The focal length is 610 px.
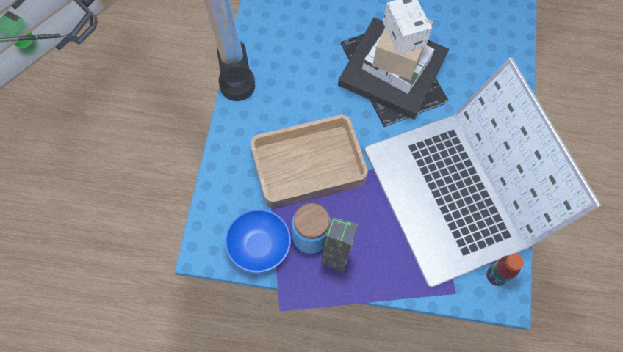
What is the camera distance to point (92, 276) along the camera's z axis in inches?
83.56

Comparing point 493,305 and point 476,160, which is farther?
point 476,160

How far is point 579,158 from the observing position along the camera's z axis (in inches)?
91.92

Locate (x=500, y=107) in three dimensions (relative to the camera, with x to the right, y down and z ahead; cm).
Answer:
(38.2, -13.9, 123.5)

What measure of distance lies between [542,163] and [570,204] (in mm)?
95

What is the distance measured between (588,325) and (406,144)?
1218 millimetres

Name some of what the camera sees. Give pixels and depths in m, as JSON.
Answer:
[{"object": "box", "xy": [338, 243], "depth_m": 1.062}, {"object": "bowl", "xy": [258, 240], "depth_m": 1.247}]

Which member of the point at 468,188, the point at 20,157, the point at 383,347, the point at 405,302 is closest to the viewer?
the point at 405,302

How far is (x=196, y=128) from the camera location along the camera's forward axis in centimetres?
234.5

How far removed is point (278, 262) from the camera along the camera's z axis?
120.4cm

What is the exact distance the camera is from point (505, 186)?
1263 millimetres

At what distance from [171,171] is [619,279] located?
1.658m

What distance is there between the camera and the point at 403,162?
131.1cm

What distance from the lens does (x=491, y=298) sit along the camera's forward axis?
121.9 cm

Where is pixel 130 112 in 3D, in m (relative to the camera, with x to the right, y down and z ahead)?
(-0.699, -0.245, 2.364)

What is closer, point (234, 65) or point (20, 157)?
point (234, 65)

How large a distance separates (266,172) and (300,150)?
0.295ft

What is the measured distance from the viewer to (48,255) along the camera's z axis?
2.147 meters
